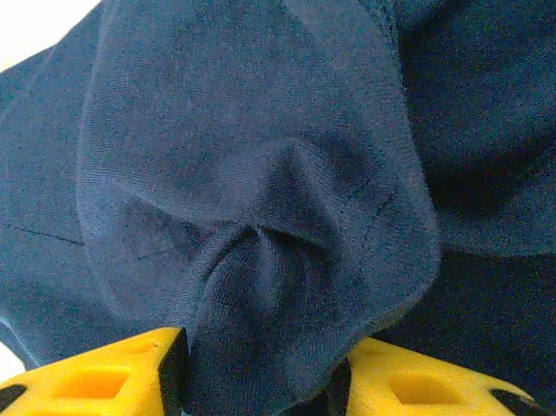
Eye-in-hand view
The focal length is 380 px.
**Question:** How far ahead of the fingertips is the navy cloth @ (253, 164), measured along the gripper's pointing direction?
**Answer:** Around 0.8 inches

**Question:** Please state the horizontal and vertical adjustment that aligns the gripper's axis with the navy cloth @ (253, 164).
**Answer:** Left by 0.0 inches; up by 1.6 inches

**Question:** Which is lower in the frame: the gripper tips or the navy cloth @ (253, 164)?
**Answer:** The gripper tips

